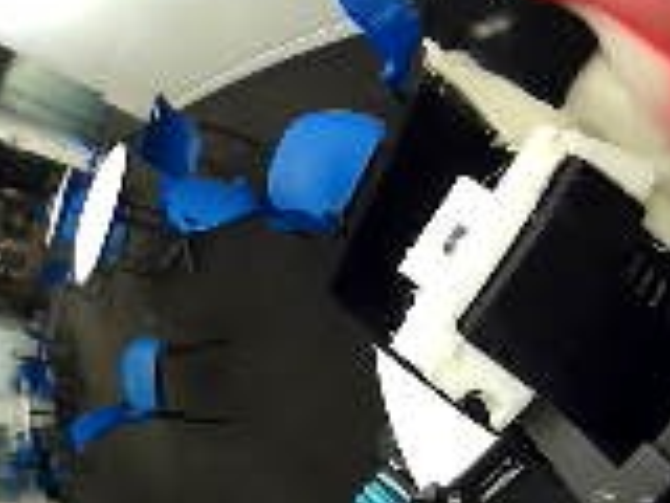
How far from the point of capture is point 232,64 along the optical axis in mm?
2657

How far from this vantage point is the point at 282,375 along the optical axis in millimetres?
1613

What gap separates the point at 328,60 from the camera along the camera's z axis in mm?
2119

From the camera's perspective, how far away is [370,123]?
1090 millimetres

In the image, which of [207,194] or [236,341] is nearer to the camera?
[207,194]

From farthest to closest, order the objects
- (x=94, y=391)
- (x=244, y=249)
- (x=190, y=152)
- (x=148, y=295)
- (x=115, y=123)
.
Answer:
1. (x=115, y=123)
2. (x=94, y=391)
3. (x=148, y=295)
4. (x=244, y=249)
5. (x=190, y=152)

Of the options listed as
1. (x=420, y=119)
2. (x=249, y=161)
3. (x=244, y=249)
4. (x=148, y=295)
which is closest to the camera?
(x=420, y=119)

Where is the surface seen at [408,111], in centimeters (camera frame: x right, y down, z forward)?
(5.6, -10.9, 22.9)

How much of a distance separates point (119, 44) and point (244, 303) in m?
2.854

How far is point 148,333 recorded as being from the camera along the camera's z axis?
252.7 centimetres

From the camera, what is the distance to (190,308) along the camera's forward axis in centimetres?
222.7

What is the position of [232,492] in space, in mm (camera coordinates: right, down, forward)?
(-658, 1495, 1595)

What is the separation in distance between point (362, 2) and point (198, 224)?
0.806 m

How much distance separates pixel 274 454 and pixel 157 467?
4.871ft

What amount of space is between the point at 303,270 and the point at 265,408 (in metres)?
0.807

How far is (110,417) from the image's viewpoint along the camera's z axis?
4.152ft

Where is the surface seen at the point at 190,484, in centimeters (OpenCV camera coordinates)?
(-107.2, 167.5, 181.9)

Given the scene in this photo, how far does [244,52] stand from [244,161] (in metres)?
1.106

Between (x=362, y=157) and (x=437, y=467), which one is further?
(x=362, y=157)

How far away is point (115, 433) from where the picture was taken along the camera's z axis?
2625mm

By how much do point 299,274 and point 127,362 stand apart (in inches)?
47.53

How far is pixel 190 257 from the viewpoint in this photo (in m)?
2.305

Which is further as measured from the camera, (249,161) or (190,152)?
(249,161)
